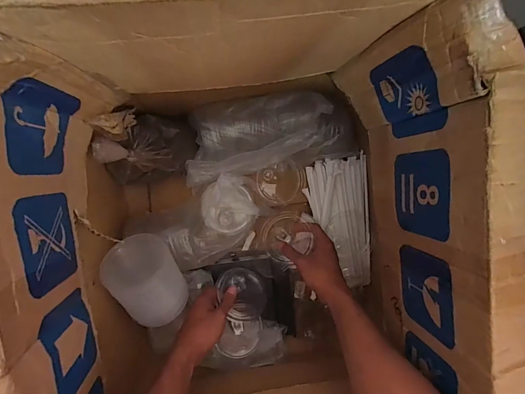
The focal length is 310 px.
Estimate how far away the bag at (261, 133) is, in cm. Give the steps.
Opposite edges: (185, 165), (353, 132)
Physical span: about 29.5 cm
Span in the image = sqrt((353 - 185)^2 + (165 - 132)^2) = 171 px
Depth = focal length * physical span / span in the image = 310 * 29.5 / 171 = 53.5 cm
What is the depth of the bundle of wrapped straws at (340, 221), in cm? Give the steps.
Opposite edges: (343, 159), (350, 287)
Physical span: about 24.3 cm
Span in the image = sqrt((350 - 343)^2 + (287 - 159)^2) = 128 px
Depth = focal length * physical span / span in the image = 310 * 24.3 / 128 = 58.9 cm
